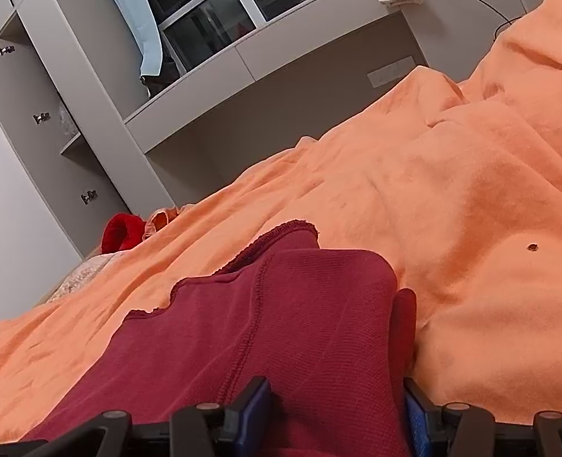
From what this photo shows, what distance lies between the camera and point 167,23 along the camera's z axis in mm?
2354

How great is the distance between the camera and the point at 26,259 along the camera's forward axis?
6.150 feet

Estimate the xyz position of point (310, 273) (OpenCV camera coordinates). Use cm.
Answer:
(1.3, 1.9, 18.2)

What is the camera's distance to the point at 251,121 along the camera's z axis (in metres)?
2.376

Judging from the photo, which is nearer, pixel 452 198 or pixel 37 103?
pixel 452 198

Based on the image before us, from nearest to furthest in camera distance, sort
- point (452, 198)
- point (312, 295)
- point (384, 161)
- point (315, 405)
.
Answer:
point (315, 405), point (312, 295), point (452, 198), point (384, 161)

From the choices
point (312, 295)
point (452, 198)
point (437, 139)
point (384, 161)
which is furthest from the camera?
point (384, 161)

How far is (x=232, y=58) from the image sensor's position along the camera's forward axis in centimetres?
175.5

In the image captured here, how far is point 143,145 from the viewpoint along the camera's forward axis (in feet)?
6.772

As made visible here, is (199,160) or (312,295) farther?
(199,160)

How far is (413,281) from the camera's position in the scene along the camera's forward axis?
220 millimetres

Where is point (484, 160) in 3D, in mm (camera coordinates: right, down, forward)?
(115, -42, 223)

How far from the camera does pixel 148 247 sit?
666 millimetres

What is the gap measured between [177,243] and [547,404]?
0.493 meters

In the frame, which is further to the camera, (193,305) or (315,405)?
(193,305)

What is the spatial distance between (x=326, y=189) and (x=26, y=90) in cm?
246.2

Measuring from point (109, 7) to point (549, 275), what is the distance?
2.664m

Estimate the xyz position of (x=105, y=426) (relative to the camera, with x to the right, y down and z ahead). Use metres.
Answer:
(-0.041, 0.043, 0.084)

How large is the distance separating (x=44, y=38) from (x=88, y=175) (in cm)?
87.3

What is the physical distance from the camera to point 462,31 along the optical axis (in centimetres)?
142.1

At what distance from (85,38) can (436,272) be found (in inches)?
91.10

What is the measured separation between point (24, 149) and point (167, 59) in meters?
0.921

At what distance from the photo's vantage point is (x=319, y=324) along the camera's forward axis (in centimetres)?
15.0
